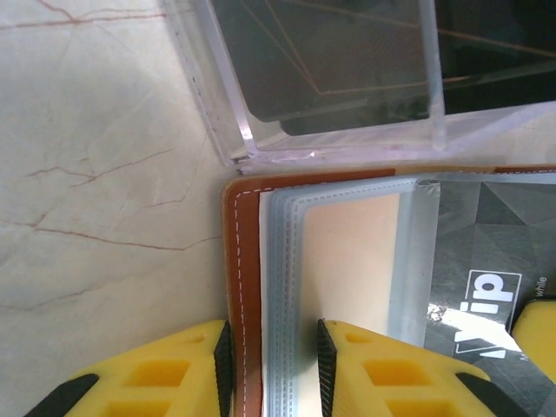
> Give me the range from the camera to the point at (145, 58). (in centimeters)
Its depth is about 6.9 cm.
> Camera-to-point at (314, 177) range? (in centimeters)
8.9 cm.
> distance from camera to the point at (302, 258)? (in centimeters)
About 8.4 cm.
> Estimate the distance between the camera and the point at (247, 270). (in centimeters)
8.1 cm from the camera.
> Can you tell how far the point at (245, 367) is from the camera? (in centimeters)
The camera is 8.7 cm from the point at (245, 367).
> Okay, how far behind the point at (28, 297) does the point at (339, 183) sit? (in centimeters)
Roughly 2.2 cm farther from the camera.
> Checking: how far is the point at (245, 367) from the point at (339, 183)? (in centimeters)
It comes to 5.4 cm.
